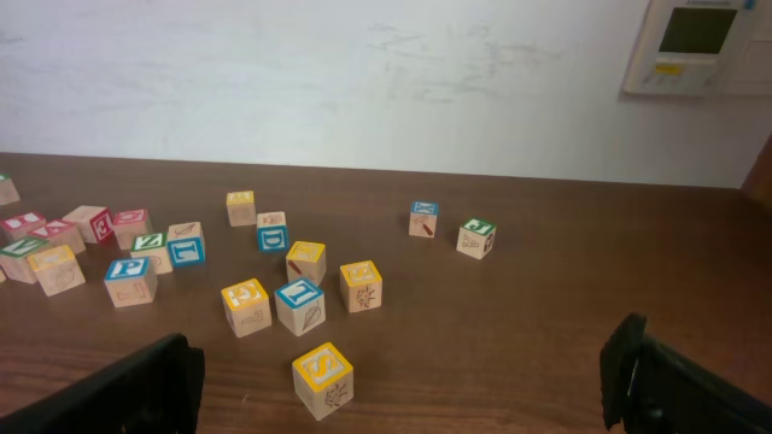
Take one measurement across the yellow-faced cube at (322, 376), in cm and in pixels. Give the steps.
True size ~ 4.3 cm
Edge pixels: (307, 353), (342, 406)
Size in pixels = sqrt((342 - 307)**2 + (406 - 353)**2) = 64 px
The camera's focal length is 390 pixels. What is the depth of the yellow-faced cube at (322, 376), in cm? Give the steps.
Depth = focal length * true size / size in pixels = 390 * 4.3 / 64 = 26.2 cm
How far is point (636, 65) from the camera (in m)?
0.54
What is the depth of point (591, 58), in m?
0.54
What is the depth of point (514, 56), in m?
0.55
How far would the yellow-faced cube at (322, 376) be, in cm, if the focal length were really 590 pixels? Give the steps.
Depth = focal length * true size / size in pixels = 590 * 4.3 / 64 = 39.6 cm
